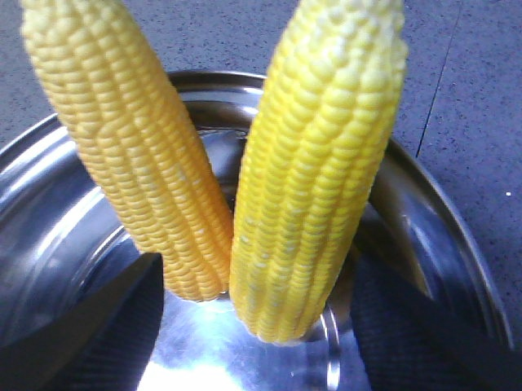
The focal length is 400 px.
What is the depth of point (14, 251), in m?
0.20
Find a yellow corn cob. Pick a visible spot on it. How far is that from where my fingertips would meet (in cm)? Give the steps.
Where the fingertips would meet: pixel (262, 282), depth ≈ 12.0 cm
Yellow corn cob: pixel (108, 87), depth ≈ 13.8 cm
Ahead = object depth - fingertip depth = 13.8 - 12.0 = 1.8 cm
Right of the fingertips ≈ -5.3 cm
Down from the fingertips ≈ -6.3 cm
Distance = sqrt(ahead^2 + right^2 + down^2) = sqrt(1.8^2 + (-5.3)^2 + (-6.3)^2) = 8.4 cm
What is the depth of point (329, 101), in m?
0.11
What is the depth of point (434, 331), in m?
0.08
